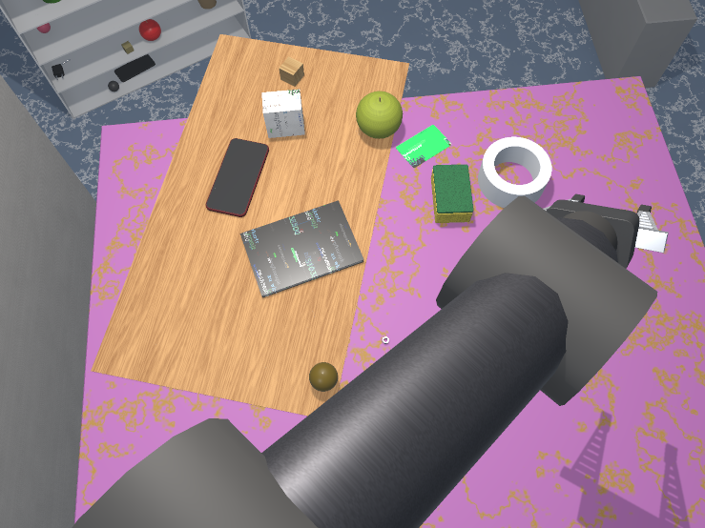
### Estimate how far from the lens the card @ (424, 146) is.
113.2 cm

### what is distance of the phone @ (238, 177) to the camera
110.0 cm

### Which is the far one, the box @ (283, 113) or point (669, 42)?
point (669, 42)

